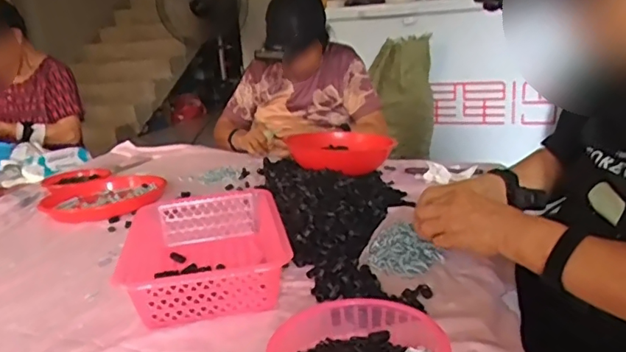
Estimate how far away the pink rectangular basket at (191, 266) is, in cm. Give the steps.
Opposite edges: (111, 279), (292, 249)
Physical size ≈ 26.8 cm
Size in the image = √((292 - 111)² + (279 - 249)²) = 183 px
Focal length ≈ 540 px
Depth = focal length × physical size / size in the image = 540 × 26.8 / 183 = 79.1 cm
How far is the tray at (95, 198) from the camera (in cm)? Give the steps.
Opposite edges: (40, 210), (166, 184)
Physical size ≈ 28.0 cm
Size in the image = √((166 - 40)² + (210 - 184)²) = 129 px
Depth = focal length × physical size / size in the image = 540 × 28.0 / 129 = 117.2 cm
